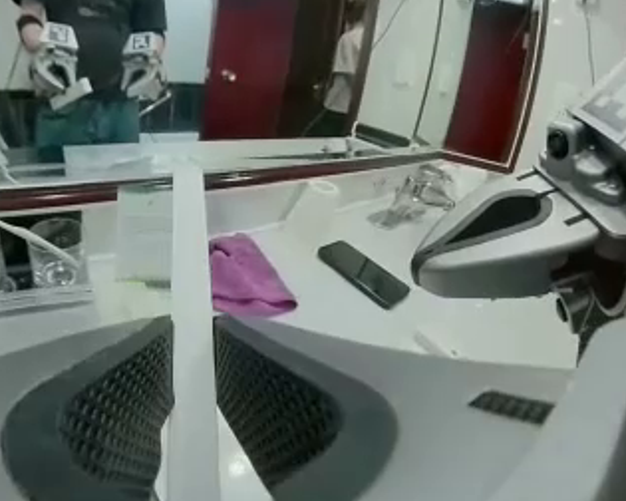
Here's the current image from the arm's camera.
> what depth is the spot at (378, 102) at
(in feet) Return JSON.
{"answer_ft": 5.0}
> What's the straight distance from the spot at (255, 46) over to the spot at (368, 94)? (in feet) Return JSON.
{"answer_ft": 2.5}
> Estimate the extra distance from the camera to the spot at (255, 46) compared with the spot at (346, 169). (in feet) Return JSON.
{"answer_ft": 2.7}
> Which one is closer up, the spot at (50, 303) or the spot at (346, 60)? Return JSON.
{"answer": "spot at (50, 303)"}
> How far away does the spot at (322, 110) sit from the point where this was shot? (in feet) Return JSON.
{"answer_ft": 6.0}
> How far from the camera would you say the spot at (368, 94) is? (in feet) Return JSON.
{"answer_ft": 5.1}
